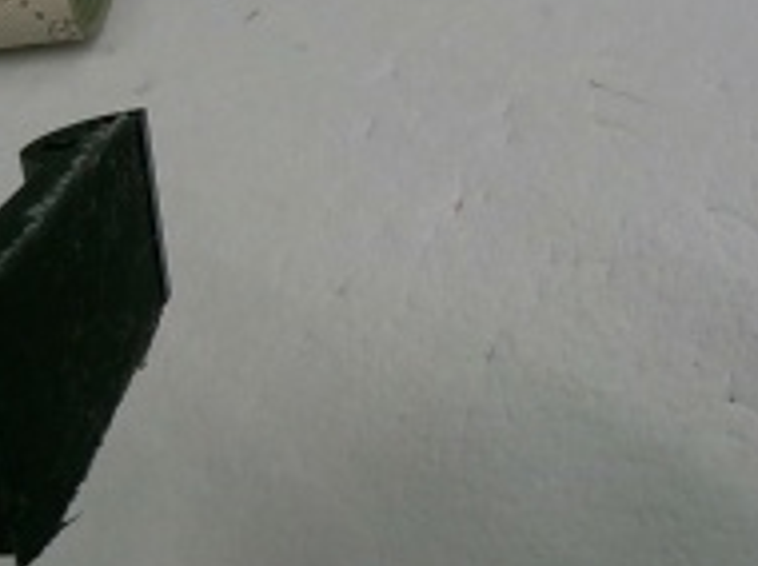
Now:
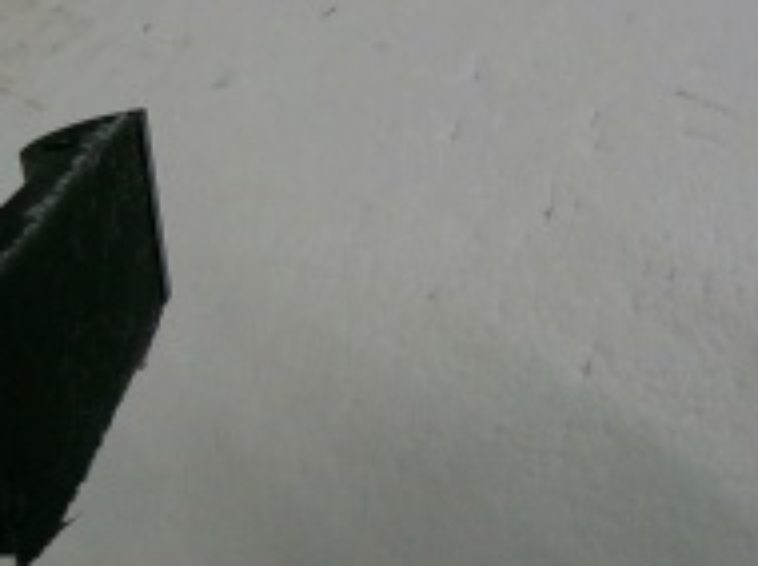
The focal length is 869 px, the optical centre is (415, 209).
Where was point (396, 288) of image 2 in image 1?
[307, 285]
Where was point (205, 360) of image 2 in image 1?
hidden
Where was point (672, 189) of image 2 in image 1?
[581, 177]
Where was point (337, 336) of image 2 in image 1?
[247, 334]
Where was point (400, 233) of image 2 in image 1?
[313, 230]
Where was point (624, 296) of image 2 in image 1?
[530, 284]
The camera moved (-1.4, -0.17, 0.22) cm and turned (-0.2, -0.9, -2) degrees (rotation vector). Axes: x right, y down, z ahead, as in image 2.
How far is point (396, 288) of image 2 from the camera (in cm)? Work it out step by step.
Same point in image 1: (307, 285)
Lens distortion: small
With the camera's turn undone = (307, 285) rotated by (0.2, 0.9, 2) degrees = (318, 278)
Shift in x = 318 - 396 = -78 px
Pixels from centre = 318 - 415 = -97 px
Depth = (focal length * move right - pixels from centre * move ahead) / shift = (869 * (-1.4) - (-97) * 0.22) / (-78) = (-1216.6 - (-21.34)) / (-78) = -1195.26 / (-78) = 15.3 cm
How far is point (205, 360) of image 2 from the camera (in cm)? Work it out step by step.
Same point in image 1: hidden, so can't triangulate
Depth by eye ~ 14.5 cm
